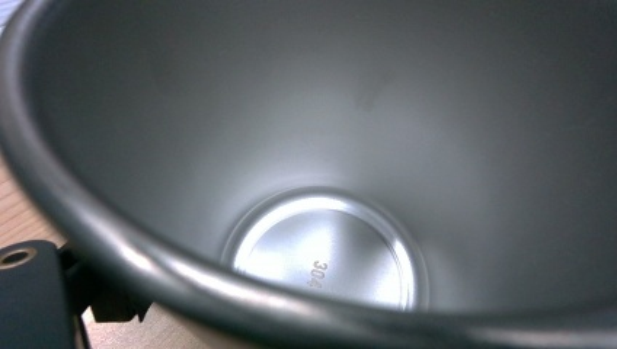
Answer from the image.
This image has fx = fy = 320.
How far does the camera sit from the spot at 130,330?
Approx. 11.1 centimetres

